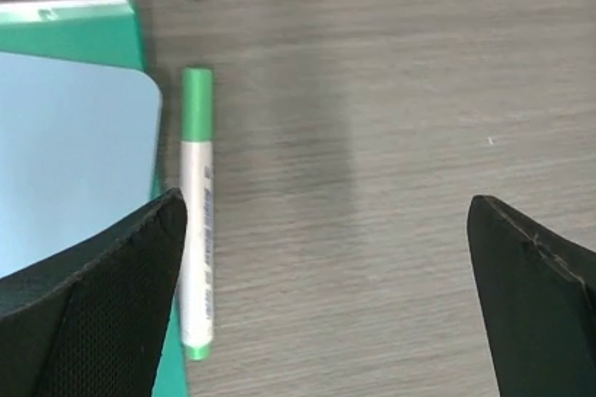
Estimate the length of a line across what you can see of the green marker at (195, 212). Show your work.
Physical size ≈ 12.2 cm
Opposite edges: (195, 69), (195, 359)
Apparent size = 359 - 69 = 290 px
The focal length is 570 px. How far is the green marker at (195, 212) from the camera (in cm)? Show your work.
Distance from the camera = focal length · physical size / apparent size = 570 · 12.2 / 290 = 24.0 cm
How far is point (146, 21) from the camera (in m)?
0.237
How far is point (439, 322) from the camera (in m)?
0.270
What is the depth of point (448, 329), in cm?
27.1
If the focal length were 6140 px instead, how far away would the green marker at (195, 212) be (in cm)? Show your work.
Distance from the camera = focal length · physical size / apparent size = 6140 · 12.2 / 290 = 258.3 cm
